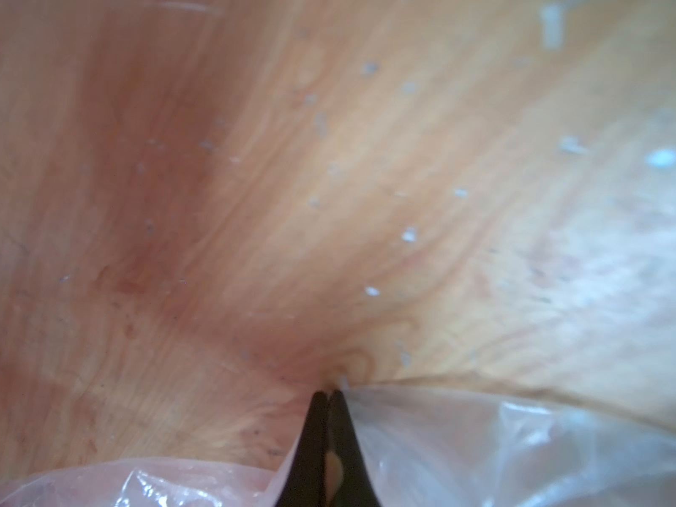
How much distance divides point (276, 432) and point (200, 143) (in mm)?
98

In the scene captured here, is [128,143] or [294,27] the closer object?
[294,27]

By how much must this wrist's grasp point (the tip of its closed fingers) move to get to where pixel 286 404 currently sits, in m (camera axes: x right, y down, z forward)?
(-0.014, 0.002, 0.005)

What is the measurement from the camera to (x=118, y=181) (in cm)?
8.7

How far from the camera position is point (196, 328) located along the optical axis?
100 mm

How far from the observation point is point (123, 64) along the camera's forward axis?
74 millimetres

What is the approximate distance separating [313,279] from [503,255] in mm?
48

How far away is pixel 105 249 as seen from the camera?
0.323 ft

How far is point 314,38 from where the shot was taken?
61 millimetres

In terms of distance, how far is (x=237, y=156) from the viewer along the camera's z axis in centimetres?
7.5

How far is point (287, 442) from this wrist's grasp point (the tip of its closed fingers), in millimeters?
27

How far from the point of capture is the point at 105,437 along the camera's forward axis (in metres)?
0.14

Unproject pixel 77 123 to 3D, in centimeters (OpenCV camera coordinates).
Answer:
(-8.1, -3.8, 8.4)

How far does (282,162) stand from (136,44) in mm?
49

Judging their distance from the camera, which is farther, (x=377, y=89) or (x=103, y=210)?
(x=103, y=210)

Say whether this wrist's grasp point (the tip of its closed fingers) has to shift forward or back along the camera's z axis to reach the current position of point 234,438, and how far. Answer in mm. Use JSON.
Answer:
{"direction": "forward", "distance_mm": 19}

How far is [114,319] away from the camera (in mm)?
110

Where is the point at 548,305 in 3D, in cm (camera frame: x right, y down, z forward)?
(4.9, 1.1, 6.9)

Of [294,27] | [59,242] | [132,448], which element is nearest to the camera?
[294,27]

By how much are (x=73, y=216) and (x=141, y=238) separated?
0.03 m

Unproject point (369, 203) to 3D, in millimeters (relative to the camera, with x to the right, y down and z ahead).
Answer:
(8, -12, 71)

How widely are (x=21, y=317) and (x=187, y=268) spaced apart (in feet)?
0.35

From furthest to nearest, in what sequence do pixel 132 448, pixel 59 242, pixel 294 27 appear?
pixel 132 448 > pixel 59 242 > pixel 294 27

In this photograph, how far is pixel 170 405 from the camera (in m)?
0.12

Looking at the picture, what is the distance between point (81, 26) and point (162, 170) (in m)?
0.04

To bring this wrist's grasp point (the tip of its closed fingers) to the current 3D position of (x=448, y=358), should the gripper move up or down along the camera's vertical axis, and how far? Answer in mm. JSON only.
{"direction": "up", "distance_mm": 21}

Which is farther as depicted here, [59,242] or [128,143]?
[59,242]
